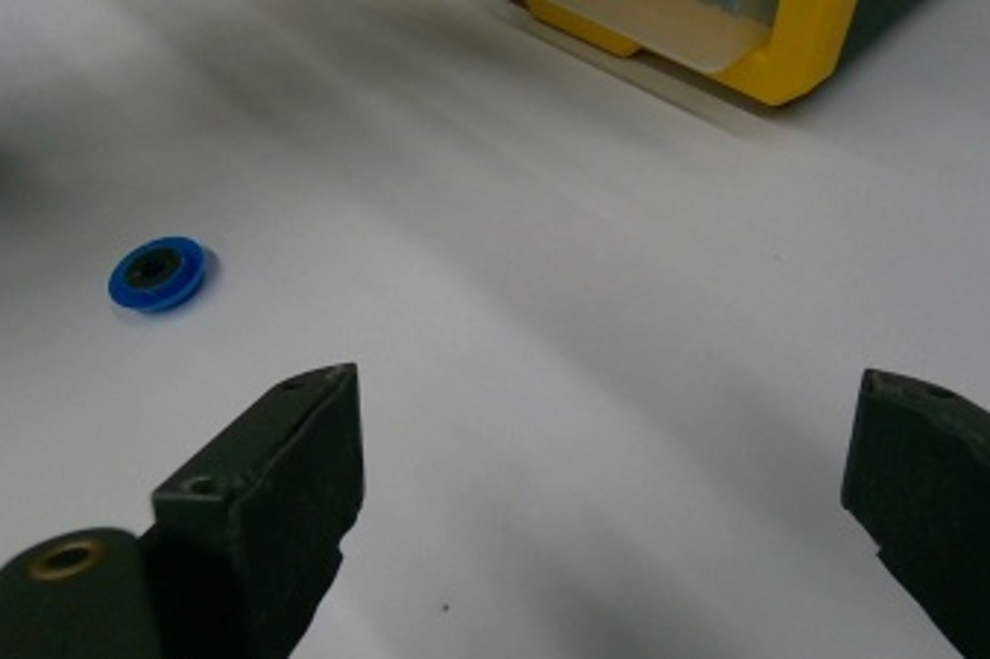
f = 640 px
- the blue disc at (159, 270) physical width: 2.9 cm
